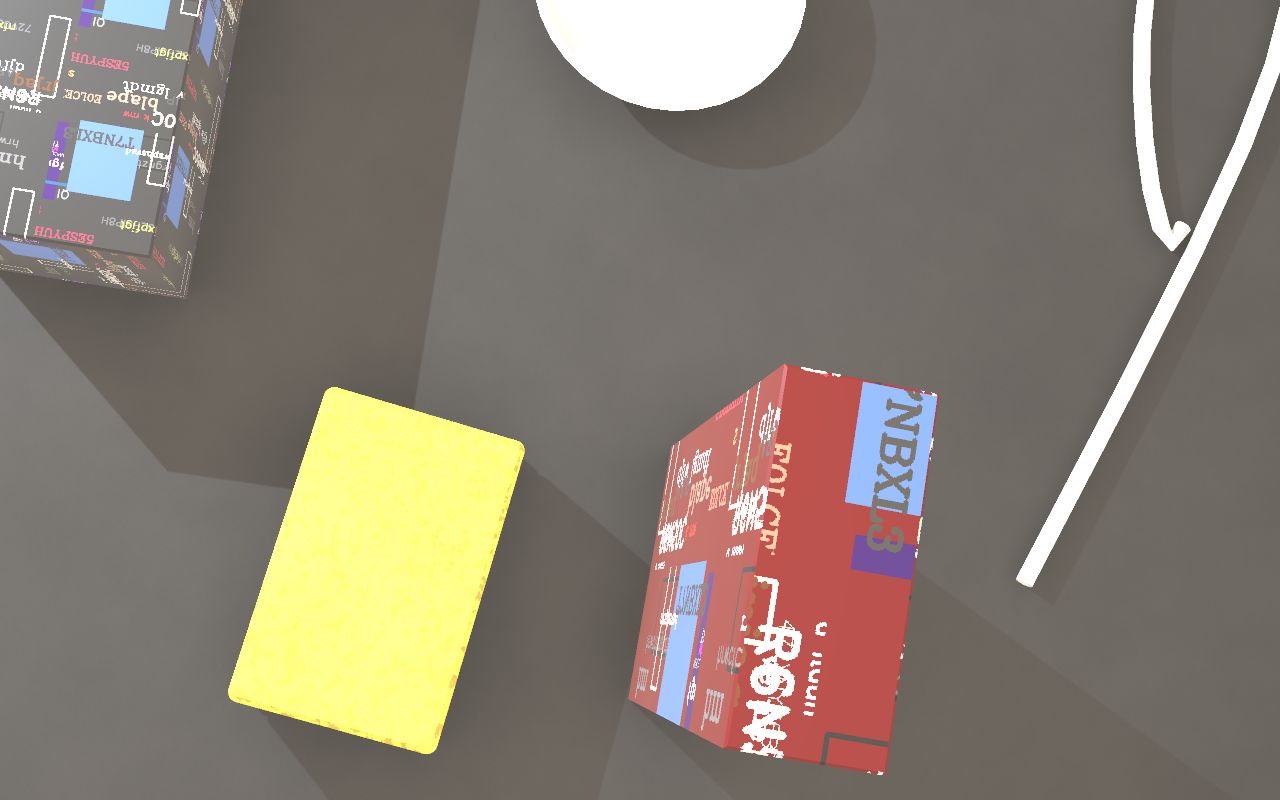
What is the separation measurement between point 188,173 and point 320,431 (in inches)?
4.05

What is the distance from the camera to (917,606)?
1.806ft

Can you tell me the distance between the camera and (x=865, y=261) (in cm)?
56.8

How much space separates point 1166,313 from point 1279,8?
14.7 centimetres

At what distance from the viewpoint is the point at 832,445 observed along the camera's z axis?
1.173ft

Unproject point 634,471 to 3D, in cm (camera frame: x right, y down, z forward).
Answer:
(-0.2, 2.7, 54.4)

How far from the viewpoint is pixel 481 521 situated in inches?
19.61

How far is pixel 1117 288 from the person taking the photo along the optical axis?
580mm

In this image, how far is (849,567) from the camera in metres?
0.354

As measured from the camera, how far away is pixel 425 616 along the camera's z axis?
491 mm

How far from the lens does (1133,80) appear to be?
1.939 feet

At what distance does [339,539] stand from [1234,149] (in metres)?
0.392

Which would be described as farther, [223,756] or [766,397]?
[223,756]

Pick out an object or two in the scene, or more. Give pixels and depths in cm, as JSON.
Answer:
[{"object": "box", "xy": [789, 569], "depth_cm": 35.2}]

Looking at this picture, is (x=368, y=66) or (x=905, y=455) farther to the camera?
(x=368, y=66)

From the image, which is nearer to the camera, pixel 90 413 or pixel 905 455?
pixel 905 455

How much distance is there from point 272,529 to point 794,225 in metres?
0.231

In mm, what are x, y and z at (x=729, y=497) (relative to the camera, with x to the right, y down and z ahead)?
(25, 27, 401)
